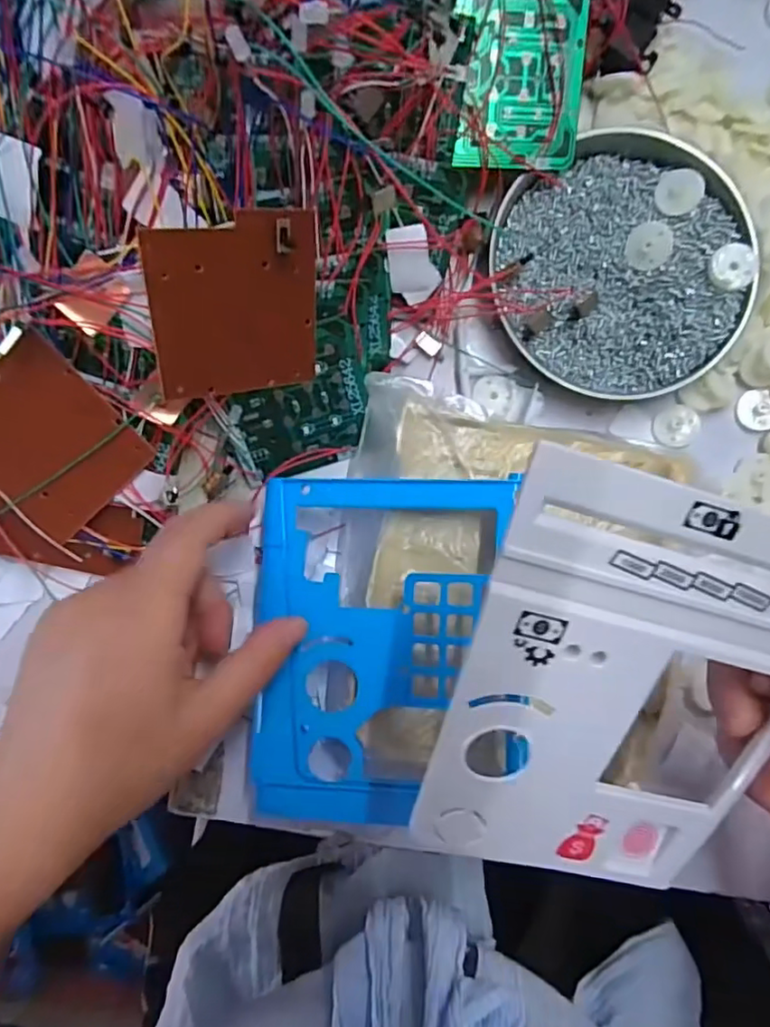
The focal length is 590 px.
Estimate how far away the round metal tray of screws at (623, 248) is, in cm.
30.7
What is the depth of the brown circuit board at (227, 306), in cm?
25.1
